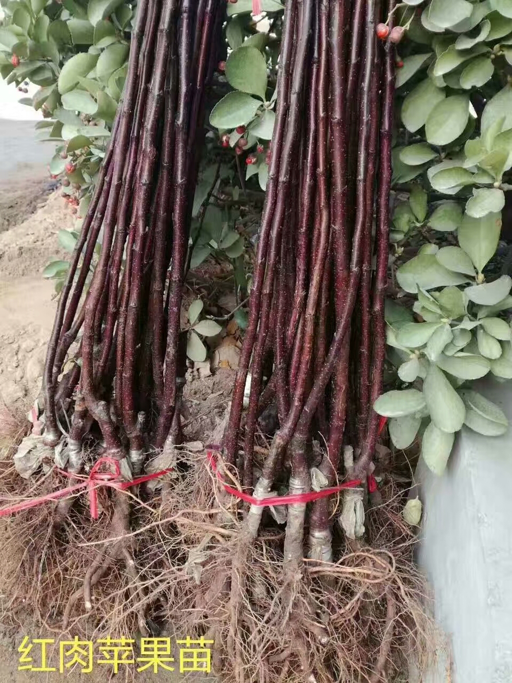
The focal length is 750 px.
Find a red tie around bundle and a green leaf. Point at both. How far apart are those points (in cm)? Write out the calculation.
Red tie around bundle: pixel (295, 497), depth ≈ 61.2 cm
Green leaf: pixel (426, 274), depth ≈ 58.3 cm
Gap in the image plane ≈ 20.6 cm
Depth gap = 61.2 - 58.3 = 2.9 cm
Straight-line distance = sqrt(gap in the image plane^2 + depth gap^2) = sqrt(20.6^2 + 2.9^2) = 20.8 cm
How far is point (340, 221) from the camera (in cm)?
57.6
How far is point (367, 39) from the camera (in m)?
0.553
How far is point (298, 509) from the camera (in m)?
0.615
